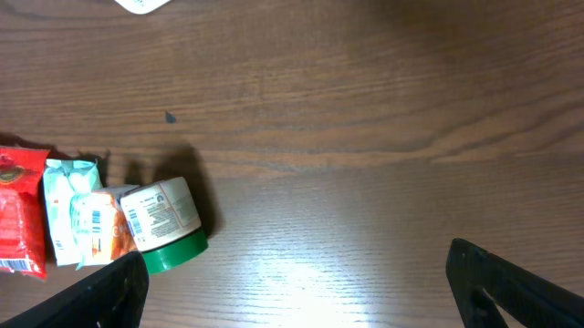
Query: Was the camera aimed too far left to have the pale green packet @ (71, 176) centred?
Result: no
Query: Pulling the pale green packet @ (71, 176) to centre it in the picture: is the leading edge its right or left side?
Result: right
